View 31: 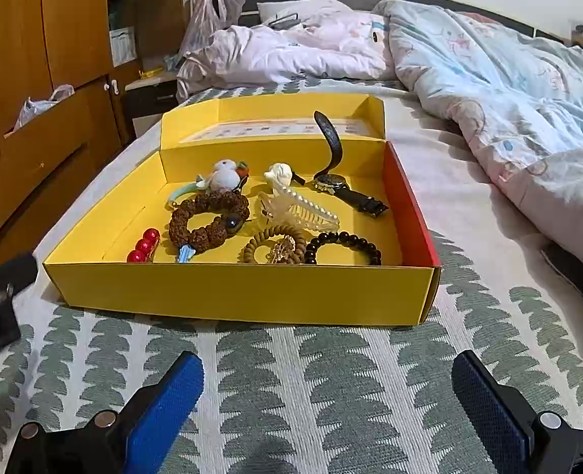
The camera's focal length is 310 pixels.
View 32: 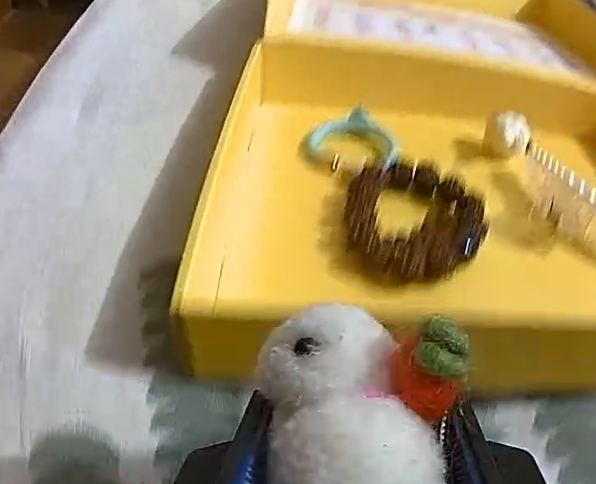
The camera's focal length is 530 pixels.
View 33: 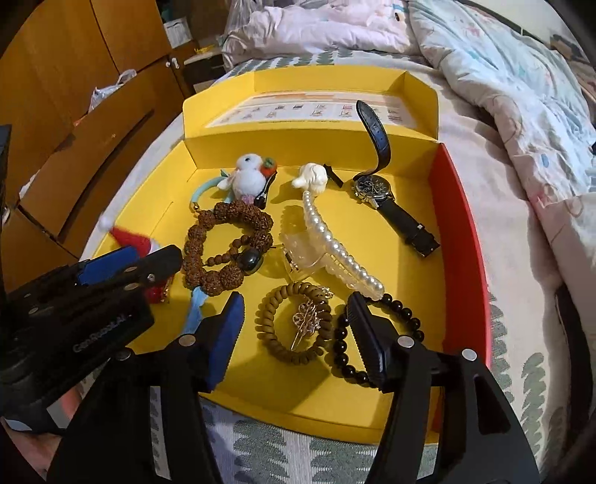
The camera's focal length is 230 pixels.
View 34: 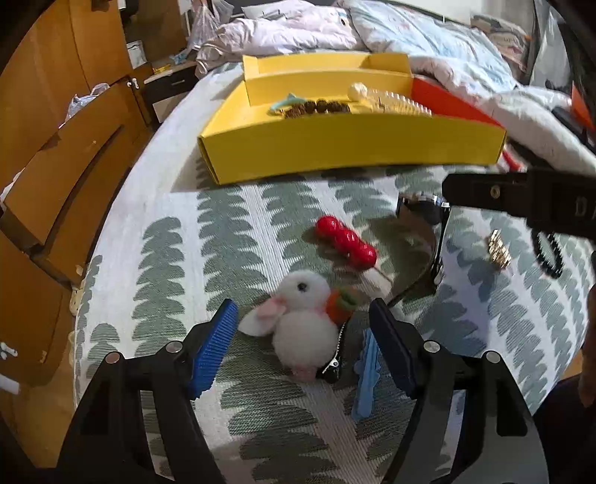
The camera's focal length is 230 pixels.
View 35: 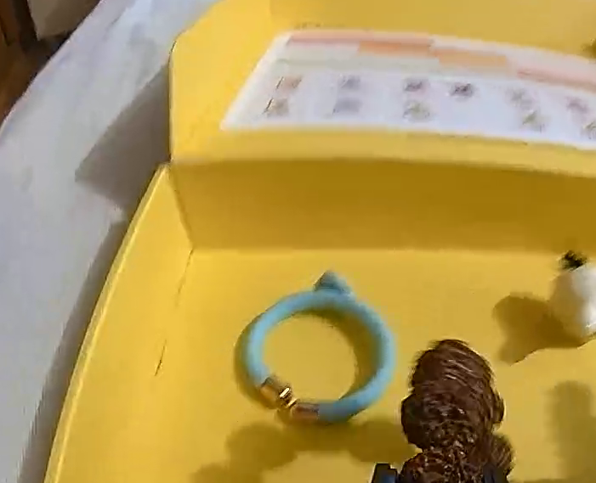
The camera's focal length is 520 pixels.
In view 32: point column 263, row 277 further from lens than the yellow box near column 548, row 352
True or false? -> True.
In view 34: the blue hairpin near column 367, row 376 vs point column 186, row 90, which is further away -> Point column 186, row 90, by depth.
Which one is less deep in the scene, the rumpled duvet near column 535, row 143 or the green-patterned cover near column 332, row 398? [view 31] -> The green-patterned cover, I think.
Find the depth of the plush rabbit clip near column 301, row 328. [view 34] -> The plush rabbit clip near column 301, row 328 sits about 11 cm away.
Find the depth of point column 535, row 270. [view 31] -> I'd estimate 26 cm.
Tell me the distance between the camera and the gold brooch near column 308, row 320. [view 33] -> It's about 15 cm away.
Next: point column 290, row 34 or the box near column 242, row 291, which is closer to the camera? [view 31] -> The box near column 242, row 291 is nearer the lens.
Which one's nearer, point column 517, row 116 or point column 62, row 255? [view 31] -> The closer one is point column 62, row 255.
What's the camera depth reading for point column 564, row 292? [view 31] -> Roughly 24 cm.
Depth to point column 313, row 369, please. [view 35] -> Around 21 cm.
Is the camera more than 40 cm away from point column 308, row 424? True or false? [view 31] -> False.
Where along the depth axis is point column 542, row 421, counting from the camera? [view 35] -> That's 18 cm.
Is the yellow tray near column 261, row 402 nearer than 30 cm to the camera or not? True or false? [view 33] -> True.
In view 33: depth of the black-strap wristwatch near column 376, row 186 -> I'd estimate 22 cm.
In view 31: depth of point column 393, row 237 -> I'd estimate 29 cm.
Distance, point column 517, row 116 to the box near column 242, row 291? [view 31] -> About 52 cm, straight-line.
